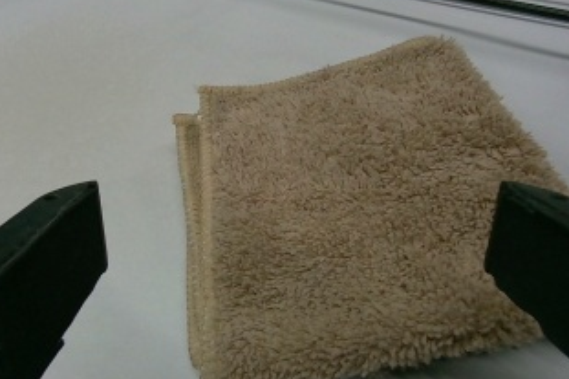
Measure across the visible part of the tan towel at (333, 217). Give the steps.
Real size ≈ 13.7 cm
Edge pixels: (186, 246), (557, 175)
Apparent size = √((557 - 186)² + (246 - 175)²) = 378 px
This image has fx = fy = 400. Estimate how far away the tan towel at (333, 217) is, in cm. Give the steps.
Depth = focal length · real size / apparent size = 400 · 13.7 / 378 = 14.5 cm
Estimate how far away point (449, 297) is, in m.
0.119
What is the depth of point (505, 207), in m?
0.078
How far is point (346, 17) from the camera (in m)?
0.233
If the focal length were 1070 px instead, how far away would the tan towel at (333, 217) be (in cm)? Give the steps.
Depth = focal length · real size / apparent size = 1070 · 13.7 / 378 = 38.8 cm
